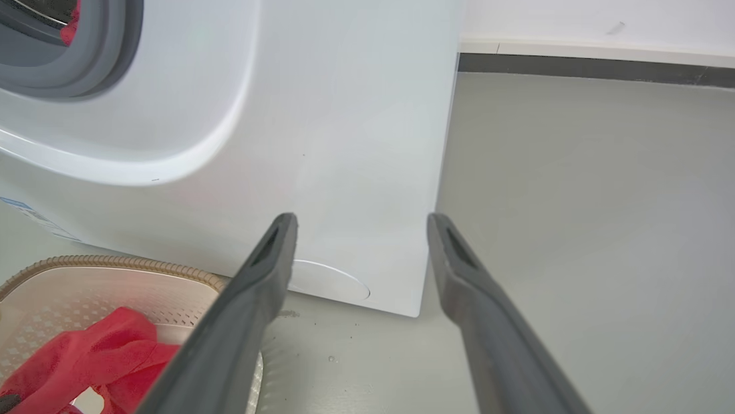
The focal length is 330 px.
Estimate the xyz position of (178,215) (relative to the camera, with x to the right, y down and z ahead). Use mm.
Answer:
(-188, 8, 318)

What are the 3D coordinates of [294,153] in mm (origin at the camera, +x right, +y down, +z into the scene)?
(-46, -34, 203)

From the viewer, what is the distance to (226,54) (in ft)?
0.579

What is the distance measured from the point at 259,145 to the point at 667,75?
2.768 feet

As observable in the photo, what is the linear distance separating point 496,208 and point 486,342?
494 millimetres

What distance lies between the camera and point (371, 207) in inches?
9.13

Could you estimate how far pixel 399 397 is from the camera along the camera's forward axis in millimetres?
383

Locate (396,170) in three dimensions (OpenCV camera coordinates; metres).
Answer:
(0.017, -0.022, 0.196)

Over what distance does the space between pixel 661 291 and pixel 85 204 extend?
72.6 centimetres

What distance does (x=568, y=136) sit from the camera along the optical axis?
61.1 centimetres

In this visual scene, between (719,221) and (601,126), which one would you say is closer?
(719,221)

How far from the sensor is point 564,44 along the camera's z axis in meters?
0.660

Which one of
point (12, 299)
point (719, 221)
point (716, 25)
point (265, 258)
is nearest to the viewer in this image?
point (265, 258)

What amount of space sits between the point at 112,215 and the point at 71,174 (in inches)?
2.87

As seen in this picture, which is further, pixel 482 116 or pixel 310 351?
pixel 482 116

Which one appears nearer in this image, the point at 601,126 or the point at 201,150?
the point at 201,150

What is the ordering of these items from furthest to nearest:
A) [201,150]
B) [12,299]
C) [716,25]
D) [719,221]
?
[716,25]
[719,221]
[12,299]
[201,150]

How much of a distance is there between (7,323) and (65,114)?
266 mm

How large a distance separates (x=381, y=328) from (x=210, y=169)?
30.0 centimetres

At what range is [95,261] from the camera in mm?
345

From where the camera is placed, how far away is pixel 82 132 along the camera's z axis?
0.277 meters

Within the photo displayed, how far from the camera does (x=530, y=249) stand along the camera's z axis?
48.5 cm

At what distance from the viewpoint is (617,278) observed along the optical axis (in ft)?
1.467
